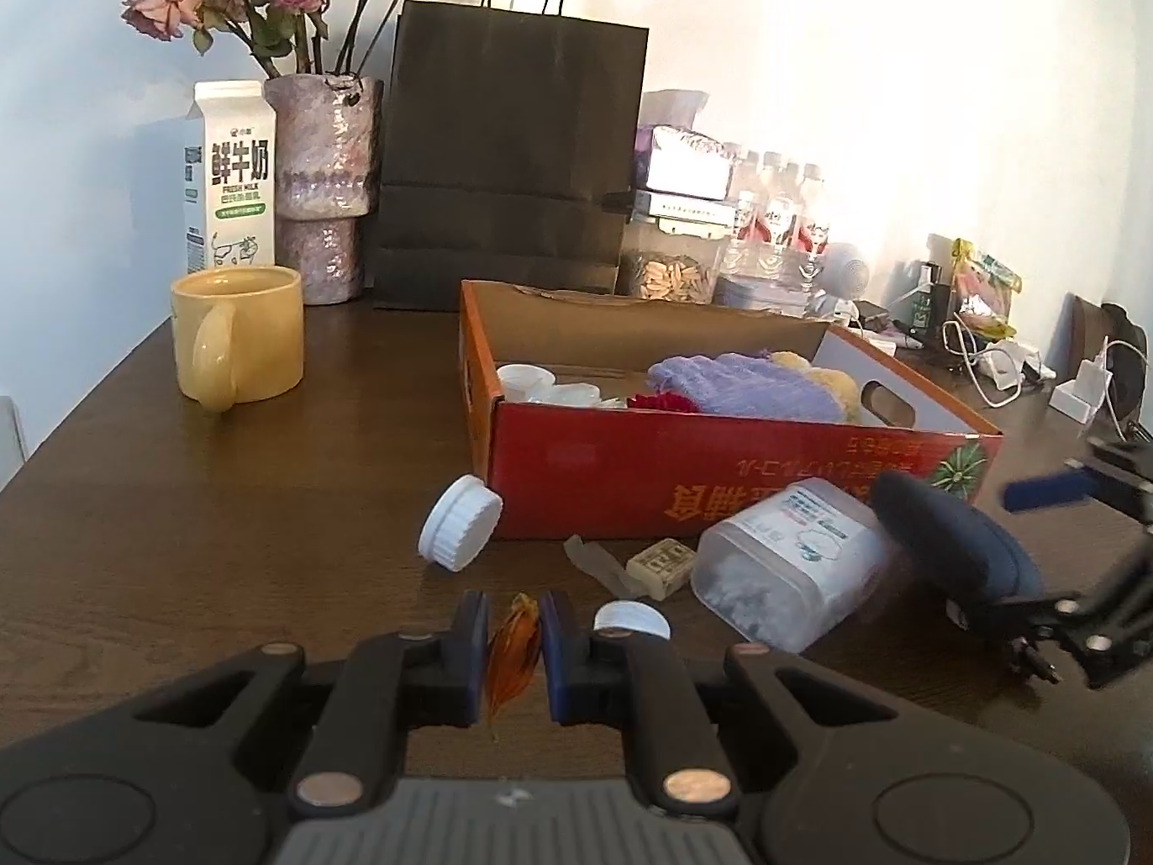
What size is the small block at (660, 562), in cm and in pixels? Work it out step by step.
Physical size ≈ 2.3 cm
Edge pixels: (646, 548), (683, 584)
Apparent size = √((683 − 646)² + (584 − 548)²) = 52 px
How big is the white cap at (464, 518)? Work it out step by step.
Physical size ≈ 3.8 cm
Edge pixels: (435, 562), (486, 486)
Apparent size = √((486 − 435)² + (562 − 486)²) = 92 px
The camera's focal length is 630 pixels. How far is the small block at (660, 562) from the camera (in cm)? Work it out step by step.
Depth = focal length × physical size ÷ apparent size = 630 × 2.3 ÷ 52 = 27.9 cm
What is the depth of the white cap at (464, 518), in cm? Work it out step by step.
Depth = focal length × physical size ÷ apparent size = 630 × 3.8 ÷ 92 = 26.0 cm
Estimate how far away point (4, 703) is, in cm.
16.2
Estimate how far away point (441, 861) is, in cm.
4.8
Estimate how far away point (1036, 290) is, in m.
0.884
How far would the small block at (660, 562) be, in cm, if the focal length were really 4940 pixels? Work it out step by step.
Depth = focal length × physical size ÷ apparent size = 4940 × 2.3 ÷ 52 = 218.5 cm
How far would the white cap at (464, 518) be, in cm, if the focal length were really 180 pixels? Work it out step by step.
Depth = focal length × physical size ÷ apparent size = 180 × 3.8 ÷ 92 = 7.4 cm
